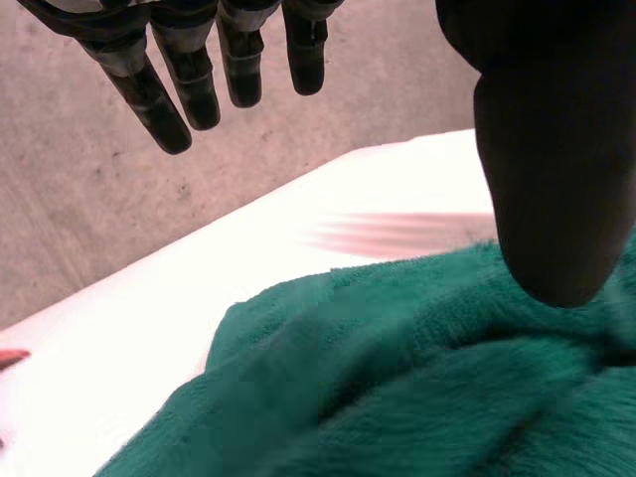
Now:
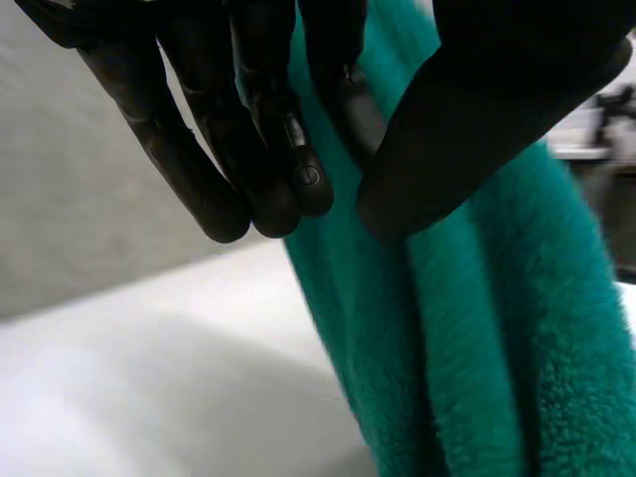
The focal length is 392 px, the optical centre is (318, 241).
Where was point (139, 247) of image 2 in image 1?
[205, 191]
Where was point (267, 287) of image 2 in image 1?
[334, 198]
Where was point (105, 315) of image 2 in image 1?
[185, 254]
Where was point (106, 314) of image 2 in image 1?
[186, 253]
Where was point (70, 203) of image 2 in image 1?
[129, 158]
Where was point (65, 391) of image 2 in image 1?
[153, 315]
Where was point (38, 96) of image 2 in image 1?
[70, 58]
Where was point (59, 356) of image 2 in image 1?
[148, 291]
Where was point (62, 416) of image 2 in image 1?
[151, 334]
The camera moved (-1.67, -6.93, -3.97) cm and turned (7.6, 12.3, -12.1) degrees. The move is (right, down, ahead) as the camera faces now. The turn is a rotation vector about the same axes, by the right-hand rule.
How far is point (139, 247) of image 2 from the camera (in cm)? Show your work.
Match in image 1: (205, 191)
Lens distortion: small
Without the rotation = (205, 191) rotated by (-7.6, -12.3, 12.1) degrees = (118, 207)
Shift in y = 207 - 247 = -40 px
Pixels from centre = 207 - 241 = -34 px
Depth = (focal length * move down - pixels from centre * move ahead) / shift = (392 * (-6.93) - (-34) * (-3.97)) / (-40) = (-2716.56 - 134.98) / (-40) = -2851.54 / (-40) = 71.3 cm
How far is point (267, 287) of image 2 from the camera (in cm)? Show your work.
Match in image 1: (334, 198)
Lens distortion: small
Without the rotation = (334, 198) rotated by (-7.6, -12.3, 12.1) degrees = (253, 245)
Shift in y = 245 - 287 = -42 px
Pixels from centre = 245 - 241 = 4 px
Depth = (focal length * move down - pixels from centre * move ahead) / shift = (392 * (-6.93) - 4 * (-3.97)) / (-42) = (-2716.56 - (-15.88)) / (-42) = -2700.68 / (-42) = 64.3 cm
